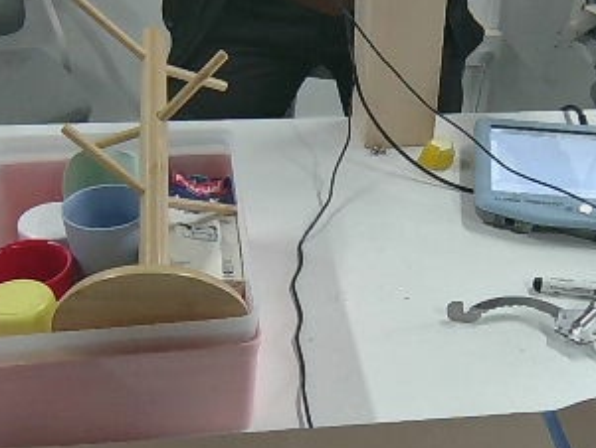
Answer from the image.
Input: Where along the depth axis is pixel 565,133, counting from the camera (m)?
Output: I'd say 1.184m.
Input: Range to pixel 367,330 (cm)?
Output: Somewhere near 89.5cm.
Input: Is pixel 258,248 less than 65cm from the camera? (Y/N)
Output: N
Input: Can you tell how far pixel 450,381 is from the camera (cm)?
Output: That's 83.4cm.
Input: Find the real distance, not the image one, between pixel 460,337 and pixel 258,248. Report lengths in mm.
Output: I get 252mm.
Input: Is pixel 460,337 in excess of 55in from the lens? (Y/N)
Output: N
